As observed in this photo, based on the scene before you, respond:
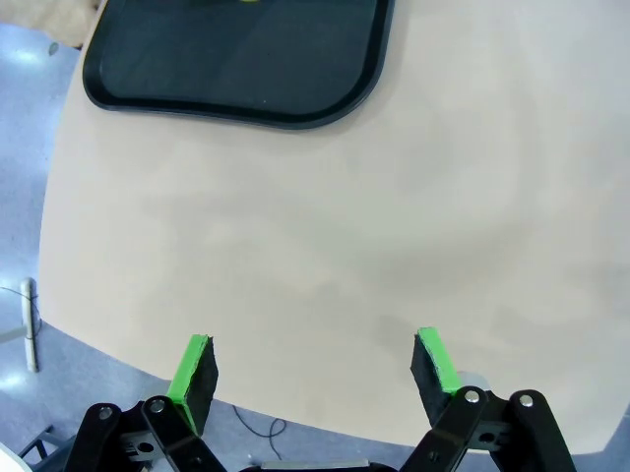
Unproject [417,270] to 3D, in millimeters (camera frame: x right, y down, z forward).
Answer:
(69, 20, 232)

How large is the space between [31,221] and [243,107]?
1606 millimetres

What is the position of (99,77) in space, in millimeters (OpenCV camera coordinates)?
(-194, -149, 257)

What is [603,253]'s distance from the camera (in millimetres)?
211

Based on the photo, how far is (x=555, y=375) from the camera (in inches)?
8.65

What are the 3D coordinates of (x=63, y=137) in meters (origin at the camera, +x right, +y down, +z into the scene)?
(-0.238, -0.099, 0.268)

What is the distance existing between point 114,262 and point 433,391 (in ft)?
0.86

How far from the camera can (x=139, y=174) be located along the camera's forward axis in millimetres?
258

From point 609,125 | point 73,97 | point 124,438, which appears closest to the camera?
point 124,438

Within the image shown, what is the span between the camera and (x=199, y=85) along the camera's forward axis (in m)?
0.25

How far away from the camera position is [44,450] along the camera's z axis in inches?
48.85

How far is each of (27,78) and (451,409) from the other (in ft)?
6.80

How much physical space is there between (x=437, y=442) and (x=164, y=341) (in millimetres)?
243

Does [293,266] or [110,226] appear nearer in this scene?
[293,266]

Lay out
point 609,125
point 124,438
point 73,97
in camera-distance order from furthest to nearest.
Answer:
point 73,97 → point 609,125 → point 124,438

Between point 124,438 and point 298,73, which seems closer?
point 124,438

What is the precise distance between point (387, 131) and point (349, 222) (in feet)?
0.22

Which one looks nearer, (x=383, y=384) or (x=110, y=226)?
(x=383, y=384)

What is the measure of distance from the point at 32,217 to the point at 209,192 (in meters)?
1.57

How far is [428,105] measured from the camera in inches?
8.92

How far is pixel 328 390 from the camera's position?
24.4cm

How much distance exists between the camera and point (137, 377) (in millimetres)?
1189

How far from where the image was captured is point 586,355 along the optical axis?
21.5 centimetres
